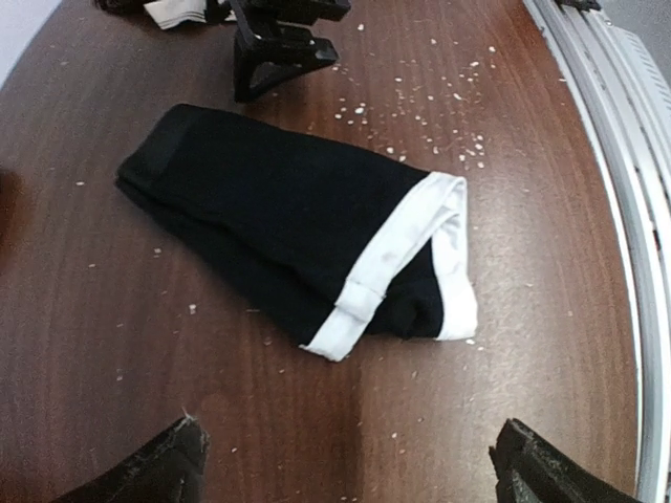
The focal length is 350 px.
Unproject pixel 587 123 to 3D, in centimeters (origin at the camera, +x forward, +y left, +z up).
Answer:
(22.8, -20.0, 11.4)

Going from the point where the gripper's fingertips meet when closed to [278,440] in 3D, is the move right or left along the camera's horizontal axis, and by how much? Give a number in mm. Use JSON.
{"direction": "left", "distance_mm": 37}

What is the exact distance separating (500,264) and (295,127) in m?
0.162

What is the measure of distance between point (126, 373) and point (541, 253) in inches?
10.62

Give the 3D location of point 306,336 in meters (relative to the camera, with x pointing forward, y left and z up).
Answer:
(0.172, 0.019, -0.037)

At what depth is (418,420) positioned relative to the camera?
17.3 cm

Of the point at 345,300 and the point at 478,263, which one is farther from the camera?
the point at 478,263

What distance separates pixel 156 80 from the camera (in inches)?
10.17

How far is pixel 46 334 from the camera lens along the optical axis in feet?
0.633

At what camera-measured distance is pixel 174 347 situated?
189mm

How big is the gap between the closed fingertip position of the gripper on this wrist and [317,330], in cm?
8.3

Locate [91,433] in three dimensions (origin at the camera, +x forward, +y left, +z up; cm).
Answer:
(17.2, 16.6, -11.2)

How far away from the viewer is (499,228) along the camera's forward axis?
20.3 cm

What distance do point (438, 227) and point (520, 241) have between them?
0.058 metres

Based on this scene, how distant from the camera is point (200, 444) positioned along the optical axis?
0.304ft

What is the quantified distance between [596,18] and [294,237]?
0.439 m

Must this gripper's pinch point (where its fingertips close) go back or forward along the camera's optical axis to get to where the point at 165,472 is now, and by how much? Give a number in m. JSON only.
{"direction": "back", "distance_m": 0.023}

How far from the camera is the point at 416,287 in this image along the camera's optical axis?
17.4 cm

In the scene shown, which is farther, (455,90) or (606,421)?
(455,90)

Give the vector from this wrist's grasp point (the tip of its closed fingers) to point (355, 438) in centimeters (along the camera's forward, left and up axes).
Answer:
(7.8, -0.5, -4.0)

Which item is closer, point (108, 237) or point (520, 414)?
point (520, 414)

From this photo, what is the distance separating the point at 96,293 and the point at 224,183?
120mm

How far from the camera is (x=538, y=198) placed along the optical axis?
208mm

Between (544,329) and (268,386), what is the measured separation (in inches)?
6.35

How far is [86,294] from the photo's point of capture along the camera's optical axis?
20.1cm
